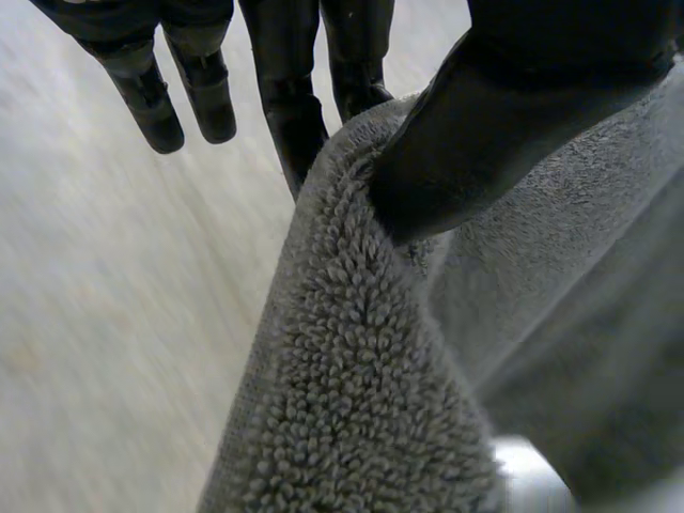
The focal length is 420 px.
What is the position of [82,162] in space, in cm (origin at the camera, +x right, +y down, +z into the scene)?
(-38.7, -14.4, 61.9)

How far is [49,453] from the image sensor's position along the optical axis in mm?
484

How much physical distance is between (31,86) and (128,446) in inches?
21.49

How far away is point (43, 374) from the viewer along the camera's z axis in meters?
0.51

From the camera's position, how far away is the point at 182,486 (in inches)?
20.88

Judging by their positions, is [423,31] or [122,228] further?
[423,31]

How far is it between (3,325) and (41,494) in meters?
0.20

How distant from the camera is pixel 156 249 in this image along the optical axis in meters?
0.62

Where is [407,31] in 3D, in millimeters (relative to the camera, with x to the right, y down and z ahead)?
(143, -505, 920)

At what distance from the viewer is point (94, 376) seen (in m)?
0.53

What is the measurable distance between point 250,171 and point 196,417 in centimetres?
41.2

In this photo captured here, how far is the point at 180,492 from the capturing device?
1.730 feet

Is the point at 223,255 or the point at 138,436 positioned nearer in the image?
the point at 138,436

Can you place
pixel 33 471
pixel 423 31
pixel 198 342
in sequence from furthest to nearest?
1. pixel 423 31
2. pixel 198 342
3. pixel 33 471

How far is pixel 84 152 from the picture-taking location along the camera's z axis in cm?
62.6

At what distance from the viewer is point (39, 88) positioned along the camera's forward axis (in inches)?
24.81

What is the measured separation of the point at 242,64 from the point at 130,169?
328 millimetres

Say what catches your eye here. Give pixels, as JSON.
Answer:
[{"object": "looped grey towel", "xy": [363, 354]}]
